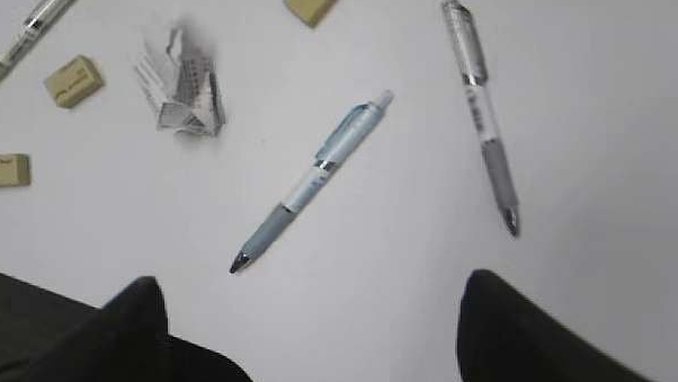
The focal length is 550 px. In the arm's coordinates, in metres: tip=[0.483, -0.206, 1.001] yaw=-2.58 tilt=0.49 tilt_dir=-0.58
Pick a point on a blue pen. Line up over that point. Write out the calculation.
Blue pen: at (312, 178)
Where the gripper would land: (384, 251)
Offset right in the image ≈ -0.041 m
Offset up in the image ≈ 0.044 m
Image right, in the arm's axes = (cos(yaw), sin(yaw)) = (cos(-2.58), sin(-2.58)) = (-0.846, -0.533)
Image up, in the arm's axes = (-sin(yaw), cos(yaw)) = (0.533, -0.846)
Move = offset right * image right + offset up * image up = -0.041 * (-0.846, -0.533) + 0.044 * (0.533, -0.846) = (0.058, -0.015) m
New position = tip + move = (0.483, -0.206) + (0.058, -0.015) = (0.541, -0.221) m
Length of the move = sqrt(0.058^2 + (-0.015)^2) = 0.060 m
Already lined up (within 0.02 m)? 0.060 >= 0.02, so no
